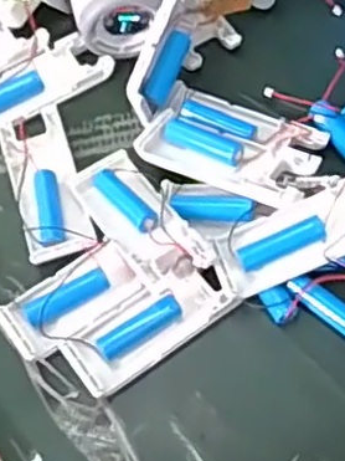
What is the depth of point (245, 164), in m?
0.459
